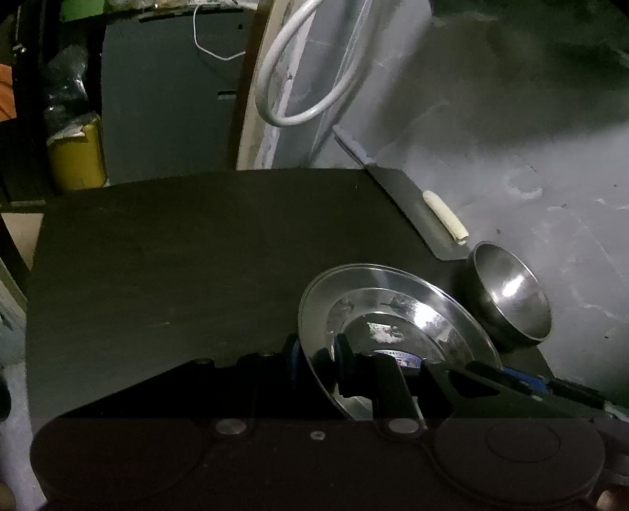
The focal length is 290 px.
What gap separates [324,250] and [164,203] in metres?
0.162

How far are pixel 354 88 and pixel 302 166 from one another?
23.3cm

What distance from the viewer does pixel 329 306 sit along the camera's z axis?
0.608 ft

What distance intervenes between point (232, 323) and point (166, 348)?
5.1cm

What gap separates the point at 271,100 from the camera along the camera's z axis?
1.641ft

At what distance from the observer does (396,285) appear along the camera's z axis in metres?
0.210

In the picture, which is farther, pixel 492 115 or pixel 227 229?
pixel 492 115

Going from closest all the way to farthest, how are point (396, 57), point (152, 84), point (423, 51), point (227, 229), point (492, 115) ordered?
point (227, 229) < point (492, 115) < point (423, 51) < point (396, 57) < point (152, 84)

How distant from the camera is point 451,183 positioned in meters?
0.363

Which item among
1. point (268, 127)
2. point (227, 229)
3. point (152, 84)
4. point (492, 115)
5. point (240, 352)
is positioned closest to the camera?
point (240, 352)

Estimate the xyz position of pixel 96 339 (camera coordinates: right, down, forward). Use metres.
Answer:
(-0.152, 0.048, 0.153)

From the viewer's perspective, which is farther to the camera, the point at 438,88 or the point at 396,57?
the point at 396,57

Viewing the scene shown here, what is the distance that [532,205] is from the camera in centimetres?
27.1

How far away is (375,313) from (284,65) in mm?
489

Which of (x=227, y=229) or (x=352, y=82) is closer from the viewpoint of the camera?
(x=227, y=229)

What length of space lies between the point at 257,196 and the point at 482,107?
0.993 feet

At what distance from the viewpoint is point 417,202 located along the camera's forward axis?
0.380m

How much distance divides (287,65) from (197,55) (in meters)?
0.393

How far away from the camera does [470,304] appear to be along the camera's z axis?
0.257 m

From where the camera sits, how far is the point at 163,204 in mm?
247

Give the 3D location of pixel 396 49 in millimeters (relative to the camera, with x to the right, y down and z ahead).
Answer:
(126, -358, 366)

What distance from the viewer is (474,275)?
0.245 meters

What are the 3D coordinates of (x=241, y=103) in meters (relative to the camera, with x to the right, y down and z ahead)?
(-0.175, -0.371, 0.562)
